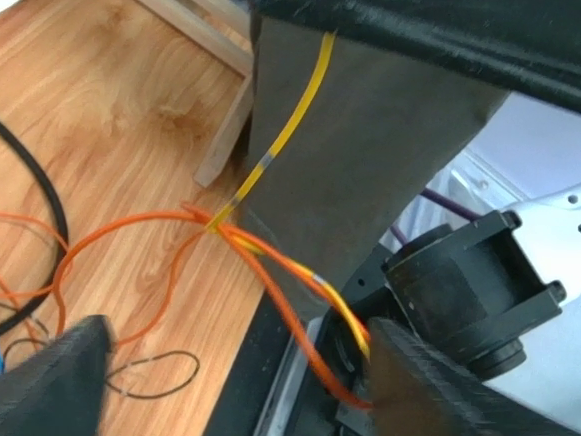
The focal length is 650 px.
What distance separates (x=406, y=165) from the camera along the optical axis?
0.369 meters

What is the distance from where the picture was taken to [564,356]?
2.038 ft

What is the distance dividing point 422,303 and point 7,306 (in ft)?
0.757

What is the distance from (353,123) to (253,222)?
10.8 cm

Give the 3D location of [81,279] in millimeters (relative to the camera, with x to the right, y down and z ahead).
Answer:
(-126, 37, 380)

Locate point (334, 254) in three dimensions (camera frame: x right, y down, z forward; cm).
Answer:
(2.7, 2.3, 41.2)

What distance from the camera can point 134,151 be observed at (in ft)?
1.482

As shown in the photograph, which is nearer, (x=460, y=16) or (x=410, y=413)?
(x=460, y=16)

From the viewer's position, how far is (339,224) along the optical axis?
0.407 metres

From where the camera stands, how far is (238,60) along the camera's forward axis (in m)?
0.552

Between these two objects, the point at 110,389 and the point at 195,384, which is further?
the point at 195,384

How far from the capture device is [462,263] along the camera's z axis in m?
0.366

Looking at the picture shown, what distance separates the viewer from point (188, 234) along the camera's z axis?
44.3 cm

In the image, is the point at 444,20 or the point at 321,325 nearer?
the point at 444,20

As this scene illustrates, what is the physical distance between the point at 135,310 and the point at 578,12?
335mm

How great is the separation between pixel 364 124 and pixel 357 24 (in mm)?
303

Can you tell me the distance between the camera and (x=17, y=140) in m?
0.395

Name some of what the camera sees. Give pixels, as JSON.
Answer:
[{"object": "orange strand", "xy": [279, 302]}]
